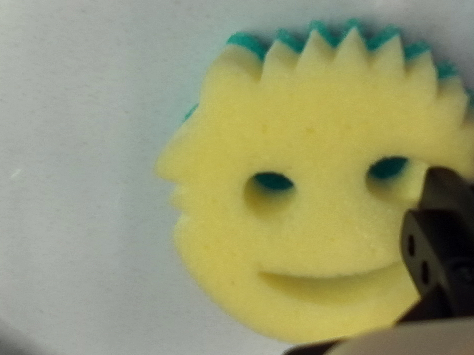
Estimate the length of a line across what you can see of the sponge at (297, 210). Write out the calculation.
True span ≈ 10.0 cm
Edge pixels: (236, 320), (398, 32)
Apparent span = sqrt((398 - 236)^2 + (320 - 32)^2) = 330 px
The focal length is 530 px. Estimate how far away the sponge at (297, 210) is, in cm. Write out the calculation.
Depth = focal length * true span / apparent span = 530 * 10.0 / 330 = 16.1 cm
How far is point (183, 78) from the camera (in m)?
0.18
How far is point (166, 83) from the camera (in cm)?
17.9
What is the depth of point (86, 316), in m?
0.23
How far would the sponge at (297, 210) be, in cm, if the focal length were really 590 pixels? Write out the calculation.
Depth = focal length * true span / apparent span = 590 * 10.0 / 330 = 17.9 cm
